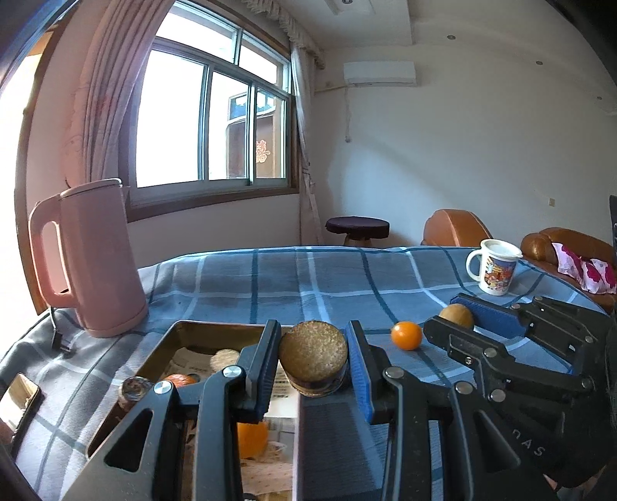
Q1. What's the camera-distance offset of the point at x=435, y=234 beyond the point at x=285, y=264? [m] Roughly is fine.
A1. roughly 1.2 m

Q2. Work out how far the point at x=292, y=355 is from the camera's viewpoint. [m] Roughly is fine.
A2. roughly 0.1 m

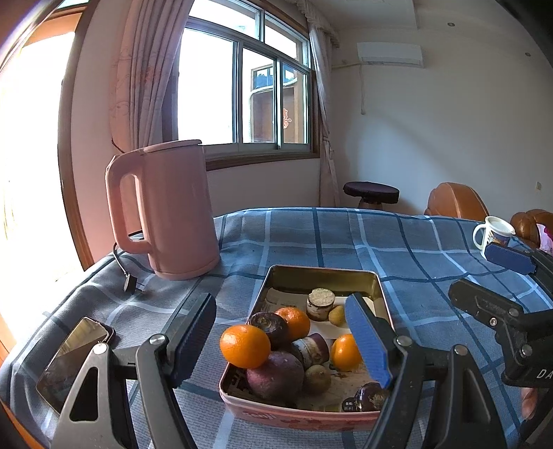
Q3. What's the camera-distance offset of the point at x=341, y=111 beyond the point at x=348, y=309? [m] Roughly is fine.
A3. roughly 2.3 m

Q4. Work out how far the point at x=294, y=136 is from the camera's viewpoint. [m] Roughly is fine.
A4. roughly 2.2 m

